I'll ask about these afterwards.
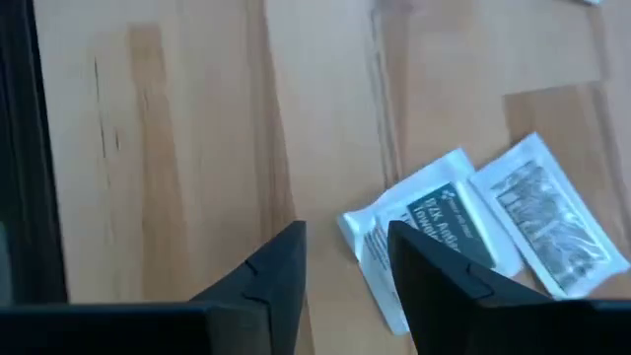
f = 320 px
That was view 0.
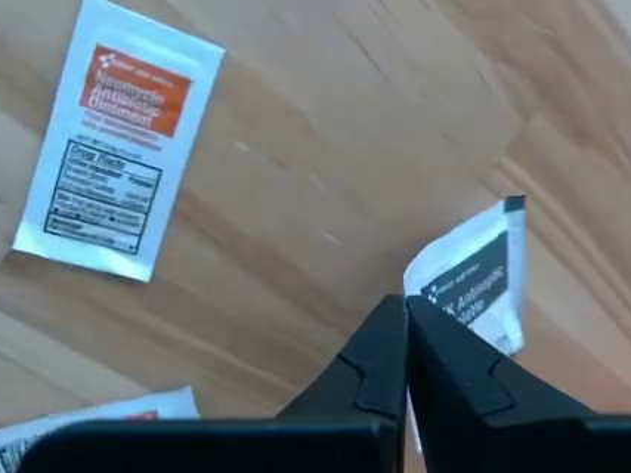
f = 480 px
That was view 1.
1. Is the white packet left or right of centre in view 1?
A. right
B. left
B. left
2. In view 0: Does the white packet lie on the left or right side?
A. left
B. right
B. right
